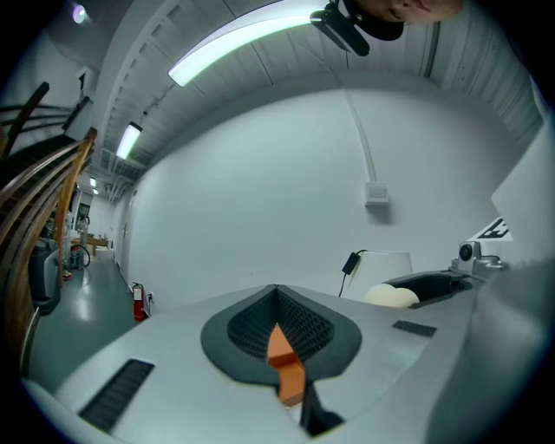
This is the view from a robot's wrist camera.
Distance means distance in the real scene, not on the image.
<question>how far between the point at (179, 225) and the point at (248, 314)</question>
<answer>Approx. 43.9 inches.</answer>
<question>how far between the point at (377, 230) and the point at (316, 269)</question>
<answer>Approx. 11.1 inches.</answer>
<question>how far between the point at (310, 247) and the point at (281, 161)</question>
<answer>Approx. 18.2 inches.</answer>
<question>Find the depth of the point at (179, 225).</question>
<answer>Approx. 35.1 inches.</answer>
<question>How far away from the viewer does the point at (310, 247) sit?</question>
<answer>Approx. 20.2 inches.</answer>
